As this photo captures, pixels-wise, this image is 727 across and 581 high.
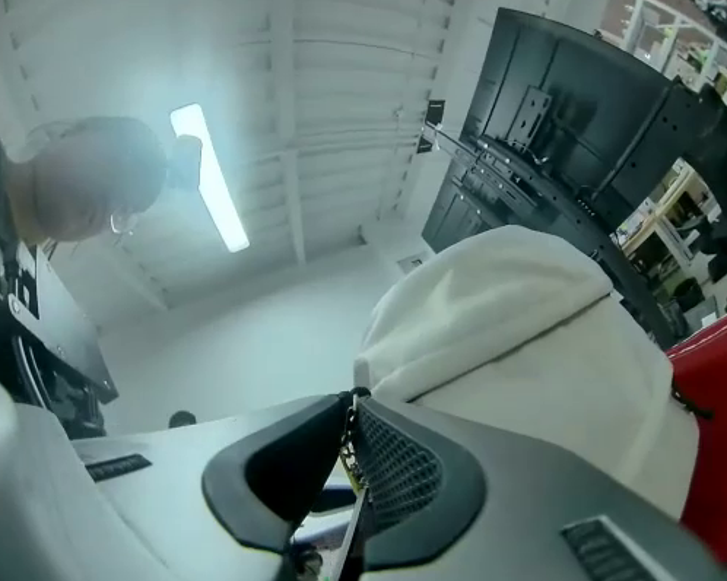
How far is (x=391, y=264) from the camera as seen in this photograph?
2830 mm

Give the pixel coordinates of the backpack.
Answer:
(527,335)

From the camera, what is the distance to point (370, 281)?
9.386 ft

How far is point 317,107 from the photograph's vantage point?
161.6 centimetres

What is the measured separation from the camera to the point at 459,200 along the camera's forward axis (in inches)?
41.23

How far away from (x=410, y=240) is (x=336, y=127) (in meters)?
1.806

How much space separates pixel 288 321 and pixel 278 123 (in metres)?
2.011

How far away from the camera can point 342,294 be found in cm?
271.2

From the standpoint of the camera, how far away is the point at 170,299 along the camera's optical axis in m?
2.346

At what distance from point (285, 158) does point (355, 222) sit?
5.154 ft

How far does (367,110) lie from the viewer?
6.074 ft

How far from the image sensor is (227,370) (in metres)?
2.065

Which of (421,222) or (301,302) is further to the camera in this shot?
(421,222)

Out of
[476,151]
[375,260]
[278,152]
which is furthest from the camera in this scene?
[375,260]

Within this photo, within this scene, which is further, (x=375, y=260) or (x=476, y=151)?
(x=375, y=260)

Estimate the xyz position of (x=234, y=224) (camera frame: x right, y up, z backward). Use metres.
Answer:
(-1.083, 0.558, -1.644)

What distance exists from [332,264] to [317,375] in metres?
1.442

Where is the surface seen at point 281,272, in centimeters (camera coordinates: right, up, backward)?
(-108.4, 23.9, -278.6)
